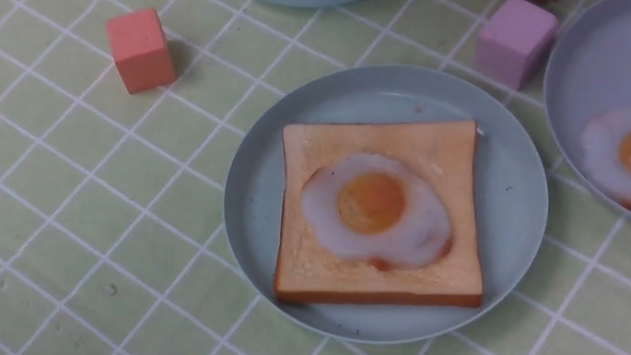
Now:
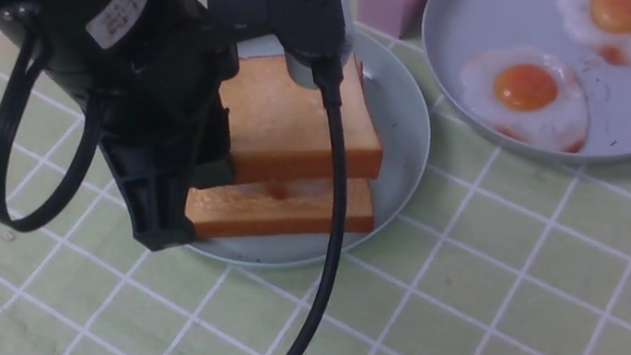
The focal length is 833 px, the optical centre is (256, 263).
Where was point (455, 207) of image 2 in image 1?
[571, 283]
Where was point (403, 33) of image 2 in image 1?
[521, 86]
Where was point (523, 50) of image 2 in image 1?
out of view
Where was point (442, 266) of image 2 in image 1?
[553, 350]
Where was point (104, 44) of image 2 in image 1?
moved
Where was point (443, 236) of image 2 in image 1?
[556, 316]
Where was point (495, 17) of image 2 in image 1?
[623, 71]
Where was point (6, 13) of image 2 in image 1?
moved
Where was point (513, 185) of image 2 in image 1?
out of view
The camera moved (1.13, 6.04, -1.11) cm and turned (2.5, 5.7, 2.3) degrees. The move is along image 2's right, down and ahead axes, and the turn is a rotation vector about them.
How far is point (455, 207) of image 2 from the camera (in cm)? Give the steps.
In image 1: (571, 283)
Lens distortion: small
Corrected for the turn = (571, 283) rotated by (-2.5, -5.7, -2.3) degrees = (481, 308)
Shift in y = 308 − 207 = 101 px
Pixels from centre = 308 − 263 = 45 px
Depth = (focal length × move down − pixels from centre × move ahead) / shift = (833 × 6.04 − 45 × (-1.11)) / 101 = (5031.32 − (-49.95)) / 101 = 5081.27 / 101 = 50.3 cm
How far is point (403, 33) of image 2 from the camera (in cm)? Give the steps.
In image 1: (521, 86)
Lens distortion: small
Corrected for the turn = (521, 86) rotated by (-2.5, -5.7, -2.3) degrees = (424, 119)
Shift in y = 119 − 33 = 86 px
Pixels from centre = 119 − 263 = -144 px
Depth = (focal length × move down − pixels from centre × move ahead) / shift = (833 × 6.04 − (-144) × (-1.11)) / 86 = (5031.32 − 159.84) / 86 = 4871.48 / 86 = 56.6 cm
